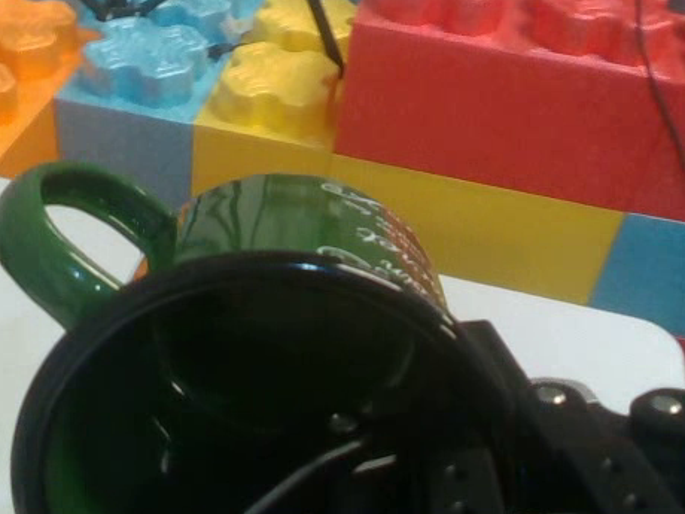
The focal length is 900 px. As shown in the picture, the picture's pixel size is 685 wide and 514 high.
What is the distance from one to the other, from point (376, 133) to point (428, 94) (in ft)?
0.23

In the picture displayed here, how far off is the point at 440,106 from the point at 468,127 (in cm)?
3.6

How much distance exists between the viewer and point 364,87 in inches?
34.53

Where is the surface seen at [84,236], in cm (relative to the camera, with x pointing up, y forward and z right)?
(1.5, 63.0, -18.3)

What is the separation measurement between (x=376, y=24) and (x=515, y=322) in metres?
0.34

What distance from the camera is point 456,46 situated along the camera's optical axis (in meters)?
0.84

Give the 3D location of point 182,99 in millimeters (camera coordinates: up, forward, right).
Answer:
(170, 956, -172)

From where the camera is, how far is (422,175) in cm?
93.3

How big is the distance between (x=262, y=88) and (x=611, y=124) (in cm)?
35.2

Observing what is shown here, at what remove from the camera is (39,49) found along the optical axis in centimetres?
92.8

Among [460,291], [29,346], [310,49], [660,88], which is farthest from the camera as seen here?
[310,49]

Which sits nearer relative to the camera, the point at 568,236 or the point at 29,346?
the point at 29,346

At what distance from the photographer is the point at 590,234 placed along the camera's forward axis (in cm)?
96.2

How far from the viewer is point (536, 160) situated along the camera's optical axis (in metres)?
0.91

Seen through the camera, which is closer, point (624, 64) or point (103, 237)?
point (103, 237)

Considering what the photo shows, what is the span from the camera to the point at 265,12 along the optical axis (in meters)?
1.08

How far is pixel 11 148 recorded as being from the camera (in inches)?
33.38

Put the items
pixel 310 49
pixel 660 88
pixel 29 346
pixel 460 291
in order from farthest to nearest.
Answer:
pixel 310 49, pixel 660 88, pixel 460 291, pixel 29 346

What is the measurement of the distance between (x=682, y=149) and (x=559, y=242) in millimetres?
157

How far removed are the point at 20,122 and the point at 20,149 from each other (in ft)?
0.09

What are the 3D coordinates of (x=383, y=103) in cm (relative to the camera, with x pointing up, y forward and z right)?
(15.2, 88.6, 4.1)

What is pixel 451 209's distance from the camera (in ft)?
3.15

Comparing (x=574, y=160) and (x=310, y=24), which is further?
(x=310, y=24)
